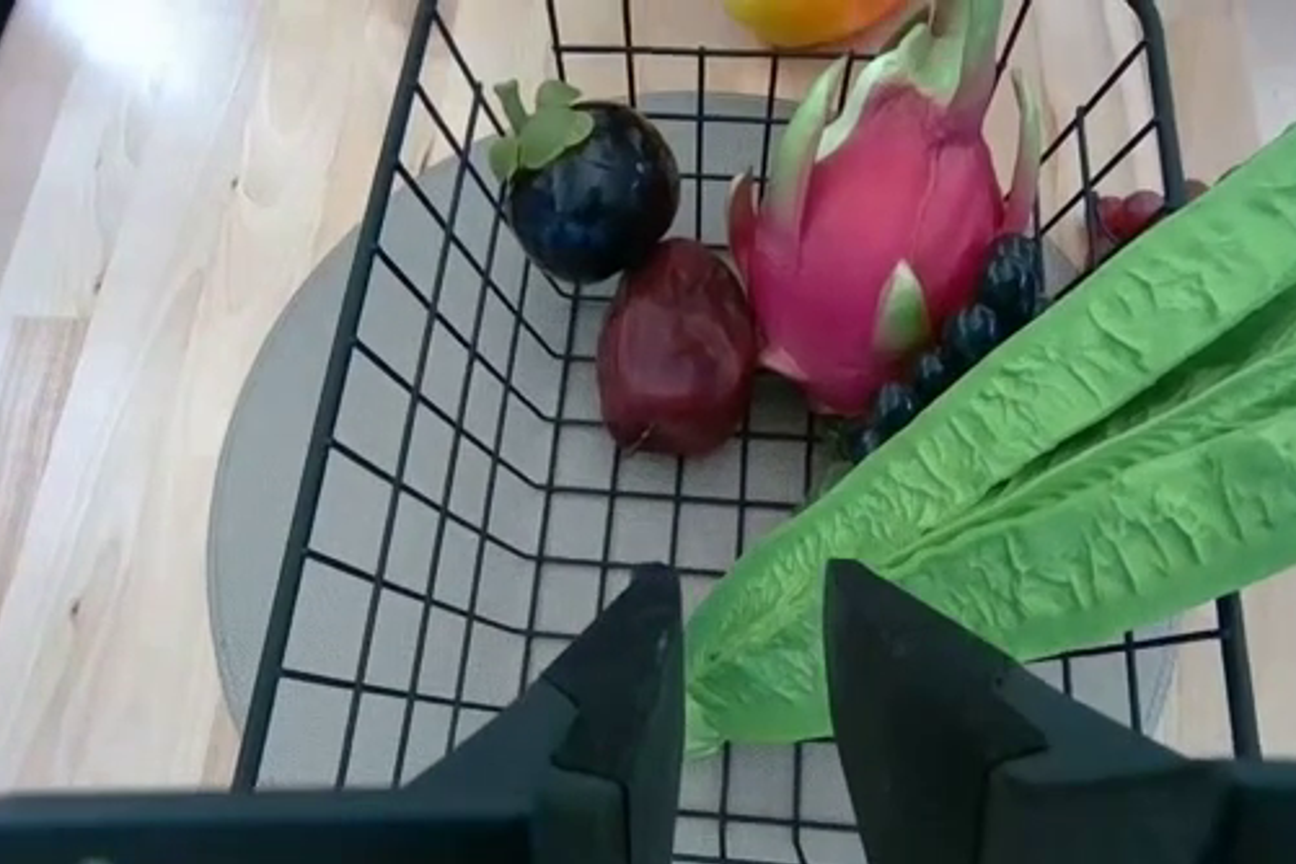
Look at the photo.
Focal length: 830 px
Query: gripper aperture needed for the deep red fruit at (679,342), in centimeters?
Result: 5.7 cm.
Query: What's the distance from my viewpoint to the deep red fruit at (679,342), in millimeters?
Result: 291 mm.
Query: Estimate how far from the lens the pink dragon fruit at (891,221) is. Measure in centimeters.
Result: 25.0 cm.
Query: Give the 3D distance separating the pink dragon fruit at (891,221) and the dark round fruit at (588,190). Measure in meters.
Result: 0.100 m.
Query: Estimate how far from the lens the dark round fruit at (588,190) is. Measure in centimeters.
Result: 27.9 cm.
